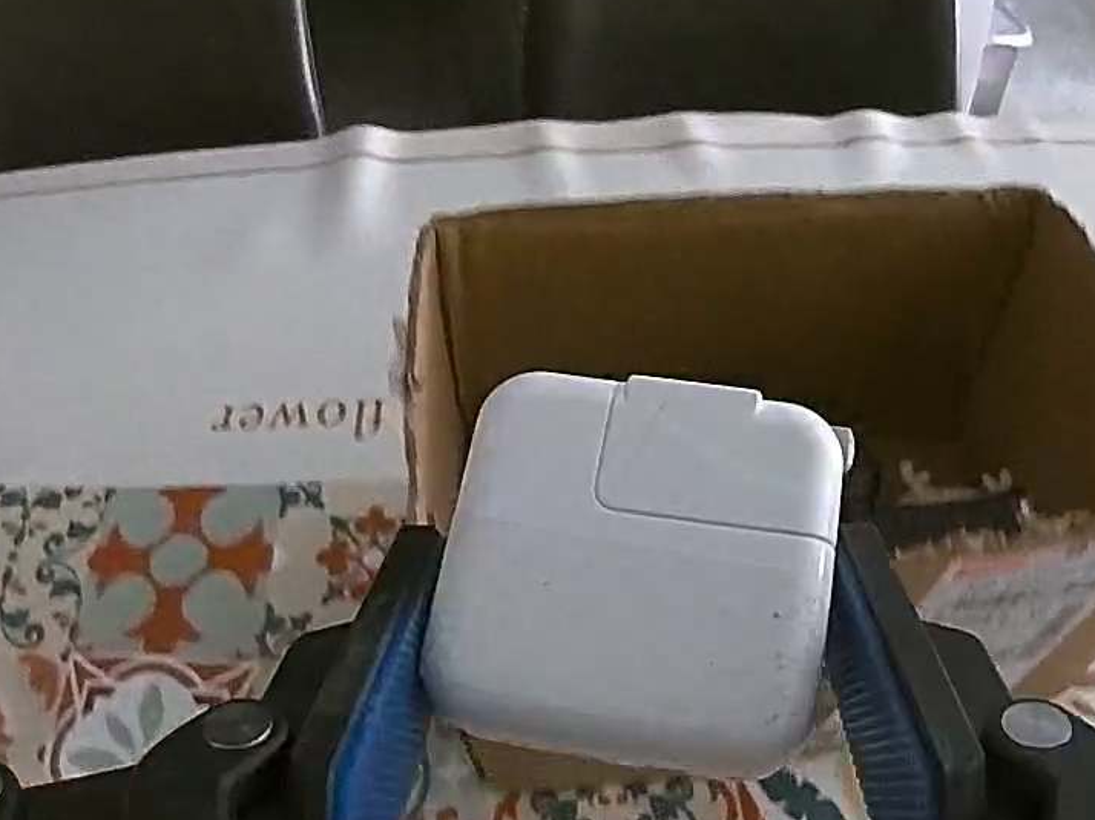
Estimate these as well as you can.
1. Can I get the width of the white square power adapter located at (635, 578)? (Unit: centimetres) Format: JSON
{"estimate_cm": 4.4}
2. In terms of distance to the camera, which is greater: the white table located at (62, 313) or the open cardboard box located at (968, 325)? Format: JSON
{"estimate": "white table"}
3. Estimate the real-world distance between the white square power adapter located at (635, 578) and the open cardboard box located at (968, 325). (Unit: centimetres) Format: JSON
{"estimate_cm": 31.4}
